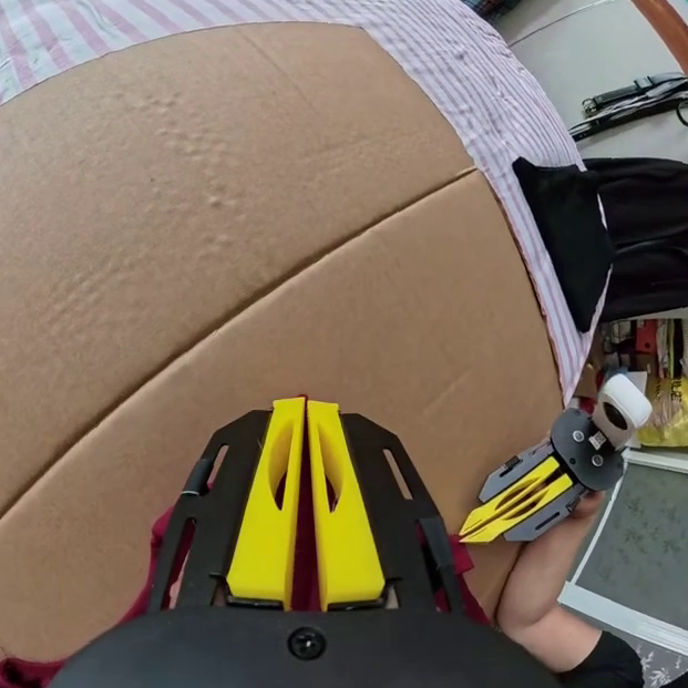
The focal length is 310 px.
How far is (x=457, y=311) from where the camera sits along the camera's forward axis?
56.2 centimetres

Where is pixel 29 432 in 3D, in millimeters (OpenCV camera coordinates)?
(-336, 78, 215)

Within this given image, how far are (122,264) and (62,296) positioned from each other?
3.02 inches

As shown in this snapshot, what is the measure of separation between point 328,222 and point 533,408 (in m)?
0.642

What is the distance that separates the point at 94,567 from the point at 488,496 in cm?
67.5

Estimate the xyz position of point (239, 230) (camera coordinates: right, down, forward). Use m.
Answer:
(-0.124, -0.144, 0.368)

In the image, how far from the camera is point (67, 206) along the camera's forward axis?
0.841 feet

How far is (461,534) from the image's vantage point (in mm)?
504

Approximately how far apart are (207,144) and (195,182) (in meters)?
0.064

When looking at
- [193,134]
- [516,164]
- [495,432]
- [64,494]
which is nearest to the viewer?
[64,494]

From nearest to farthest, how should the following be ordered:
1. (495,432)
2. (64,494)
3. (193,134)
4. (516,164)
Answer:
1. (64,494)
2. (193,134)
3. (495,432)
4. (516,164)

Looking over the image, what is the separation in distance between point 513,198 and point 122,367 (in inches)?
37.94

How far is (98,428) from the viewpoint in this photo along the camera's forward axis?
260 millimetres

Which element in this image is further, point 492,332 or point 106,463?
point 492,332

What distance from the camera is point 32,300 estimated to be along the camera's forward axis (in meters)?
0.232

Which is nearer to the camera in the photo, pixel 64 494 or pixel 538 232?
pixel 64 494

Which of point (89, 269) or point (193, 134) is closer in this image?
point (89, 269)

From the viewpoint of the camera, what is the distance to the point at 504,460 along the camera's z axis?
630mm

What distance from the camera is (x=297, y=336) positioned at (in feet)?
1.303

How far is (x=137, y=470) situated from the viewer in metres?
0.278

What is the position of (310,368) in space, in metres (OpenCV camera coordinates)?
(-0.043, 0.031, 0.403)

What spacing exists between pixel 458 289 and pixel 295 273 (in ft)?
1.045

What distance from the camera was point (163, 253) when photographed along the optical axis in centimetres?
31.7
